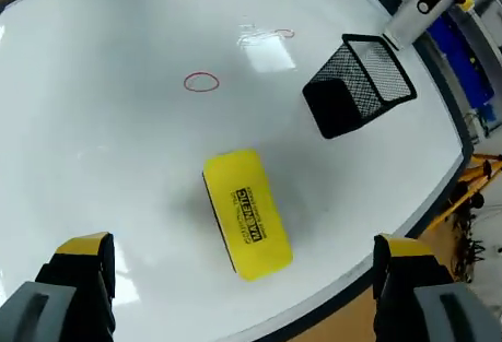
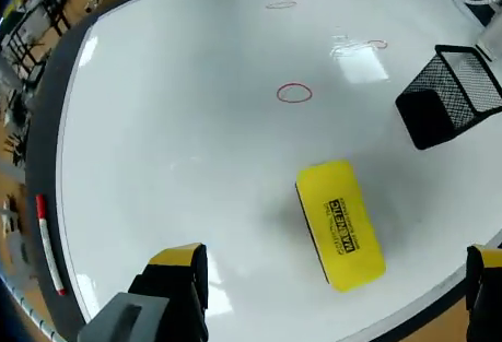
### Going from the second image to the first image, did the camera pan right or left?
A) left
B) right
B) right

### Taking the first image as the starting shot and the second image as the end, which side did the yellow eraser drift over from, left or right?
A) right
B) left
B) left

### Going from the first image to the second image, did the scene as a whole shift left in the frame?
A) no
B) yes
A) no

